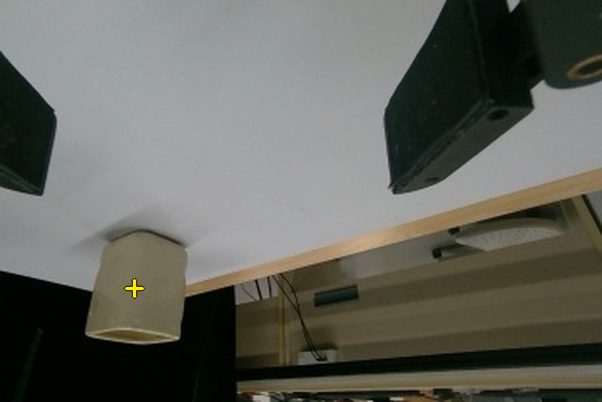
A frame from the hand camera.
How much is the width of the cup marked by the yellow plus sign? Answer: Approximately 9.8cm
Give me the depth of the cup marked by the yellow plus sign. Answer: Approximately 36.6cm
